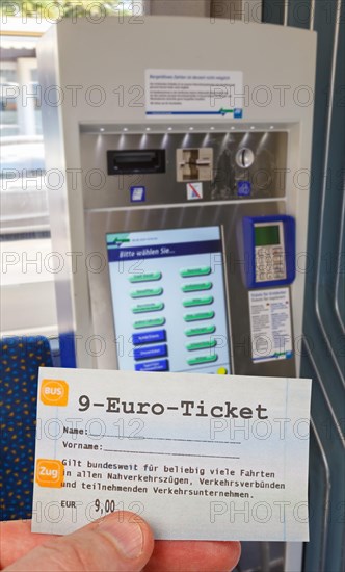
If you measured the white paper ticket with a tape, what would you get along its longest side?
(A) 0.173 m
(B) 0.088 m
(B) 0.088 m
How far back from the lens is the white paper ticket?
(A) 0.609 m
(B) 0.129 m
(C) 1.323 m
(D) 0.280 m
(D) 0.280 m
